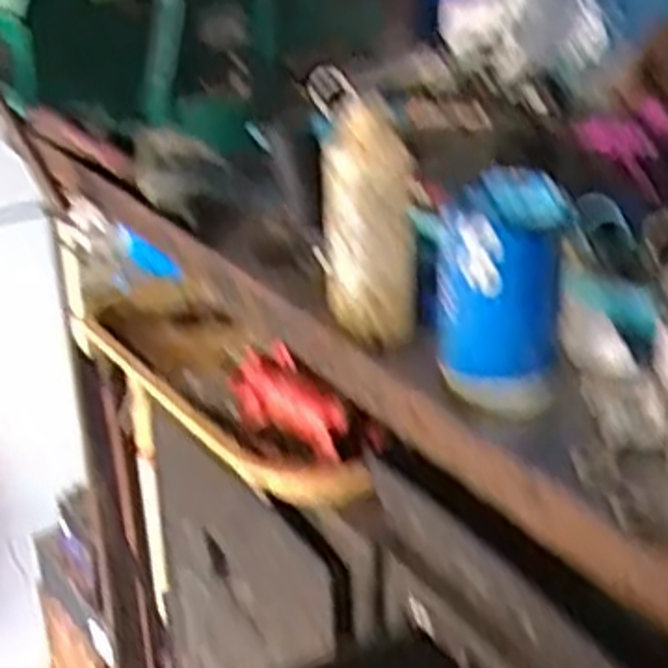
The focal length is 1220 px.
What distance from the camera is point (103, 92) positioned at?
0.939 m

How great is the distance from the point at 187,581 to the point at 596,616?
0.609m

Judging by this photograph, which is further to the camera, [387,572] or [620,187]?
[620,187]

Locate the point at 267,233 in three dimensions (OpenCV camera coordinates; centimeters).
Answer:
(-4.0, -6.1, 73.4)

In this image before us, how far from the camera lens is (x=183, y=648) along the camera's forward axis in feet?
3.686

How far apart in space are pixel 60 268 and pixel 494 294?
74.9 centimetres

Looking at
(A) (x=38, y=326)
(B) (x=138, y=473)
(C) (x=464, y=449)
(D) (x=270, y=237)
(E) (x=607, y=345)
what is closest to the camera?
(C) (x=464, y=449)

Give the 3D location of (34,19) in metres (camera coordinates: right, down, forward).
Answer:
(-0.217, -0.228, 0.881)

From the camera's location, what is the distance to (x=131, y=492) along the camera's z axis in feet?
3.842

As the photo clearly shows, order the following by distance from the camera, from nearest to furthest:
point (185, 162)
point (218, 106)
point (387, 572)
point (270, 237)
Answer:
point (387, 572), point (270, 237), point (185, 162), point (218, 106)

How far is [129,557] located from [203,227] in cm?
55.9

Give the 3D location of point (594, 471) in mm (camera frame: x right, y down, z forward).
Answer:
(103, 55, 484)

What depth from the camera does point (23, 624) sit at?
5.584 feet

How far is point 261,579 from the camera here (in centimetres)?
106.5

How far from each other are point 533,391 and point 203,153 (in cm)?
36.6

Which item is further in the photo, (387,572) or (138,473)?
(138,473)

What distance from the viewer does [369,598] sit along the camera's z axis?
0.664 m

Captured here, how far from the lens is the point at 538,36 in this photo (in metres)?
1.032

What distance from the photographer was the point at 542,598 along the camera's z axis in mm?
556

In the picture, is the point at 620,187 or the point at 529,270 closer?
the point at 529,270

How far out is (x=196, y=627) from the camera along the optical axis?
1108 millimetres

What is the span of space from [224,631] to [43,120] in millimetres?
474
